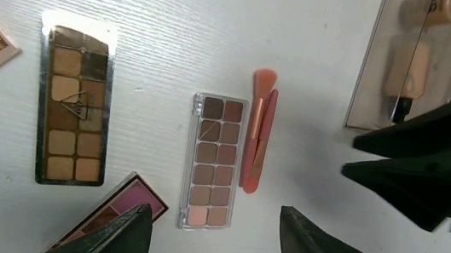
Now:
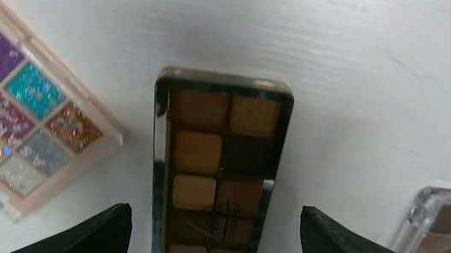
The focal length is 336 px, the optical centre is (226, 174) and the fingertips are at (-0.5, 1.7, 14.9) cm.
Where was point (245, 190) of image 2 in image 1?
[97, 87]
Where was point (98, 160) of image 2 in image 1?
[2, 63]
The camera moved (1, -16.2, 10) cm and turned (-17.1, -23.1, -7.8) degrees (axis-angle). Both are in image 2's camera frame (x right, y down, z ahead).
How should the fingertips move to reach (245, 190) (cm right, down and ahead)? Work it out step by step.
In image 1: (97, 87)
Lens distortion: small
Corrected for the turn = (97, 87) rotated by (17.1, 23.1, 7.8) degrees = (252, -33)
Parallax in y = -33 - 190 = -223 px
Pixels from centre = -33 - 174 = -207 px
Depth = (focal length * move down - pixels from centre * move ahead) / parallax = (336 * (-16.2) - (-207) * 10) / (-223) = (-5443.2 - (-2070)) / (-223) = -3373.2 / (-223) = 15.1 cm
Right of the camera = (x - centre x) * depth / focal length = (245 - 226) * 15.1 / 336 = 0.9 cm
Down from the camera = (y - centre y) * depth / focal length = (190 - 174) * 15.1 / 336 = 0.7 cm
Offset = (right, down, depth) - fingertips = (0.9, 0.7, 15.1) - (-0.5, 1.7, 14.9) = (1.4, -1.0, 0.2) cm
Is that point where the fingertips would close? maybe
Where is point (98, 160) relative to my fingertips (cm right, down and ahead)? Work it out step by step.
In image 1: (2, 63)
Lens distortion: small
Corrected for the turn = (2, 63) rotated by (17.1, 23.1, 7.8) degrees = (167, -56)
Parallax in y = -56 - 160 = -216 px
Pixels from centre = -56 - 174 = -230 px
Depth = (focal length * move down - pixels from centre * move ahead) / parallax = (336 * (-16.2) - (-230) * 10) / (-216) = (-5443.2 - (-2300)) / (-216) = -3143.2 / (-216) = 14.6 cm
Right of the camera = (x - centre x) * depth / focal length = (98 - 226) * 14.6 / 336 = -5.6 cm
Down from the camera = (y - centre y) * depth / focal length = (160 - 174) * 14.6 / 336 = -0.6 cm
Offset = (right, down, depth) - fingertips = (-5.6, -0.6, 14.6) - (-0.5, 1.7, 14.9) = (-5.1, -2.3, -0.3) cm
Is that point where the fingertips would close? no
